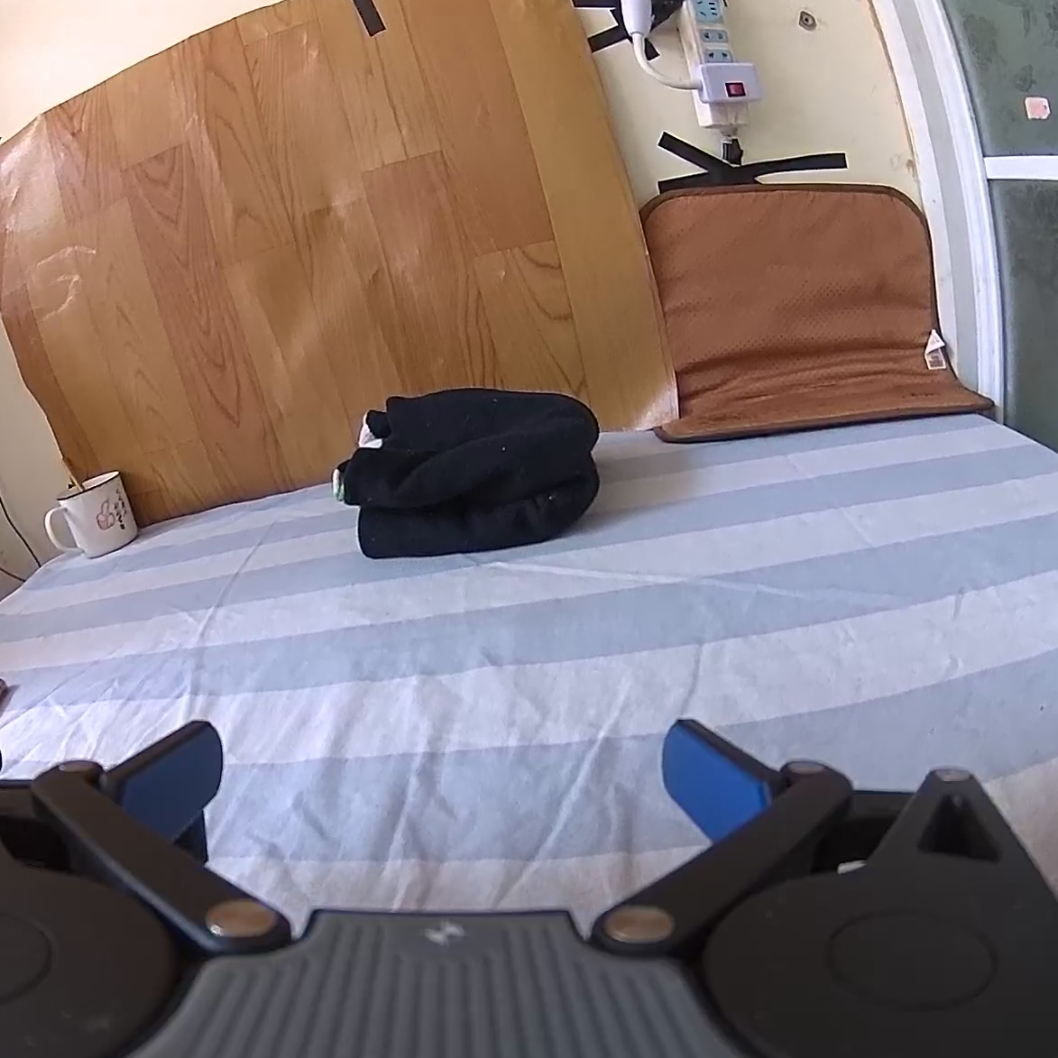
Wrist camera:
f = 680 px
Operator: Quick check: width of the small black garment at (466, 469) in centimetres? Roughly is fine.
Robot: around 17 centimetres
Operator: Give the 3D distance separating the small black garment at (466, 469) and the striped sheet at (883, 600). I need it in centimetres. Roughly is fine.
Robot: around 27 centimetres
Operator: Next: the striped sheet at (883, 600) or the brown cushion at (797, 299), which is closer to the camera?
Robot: the striped sheet
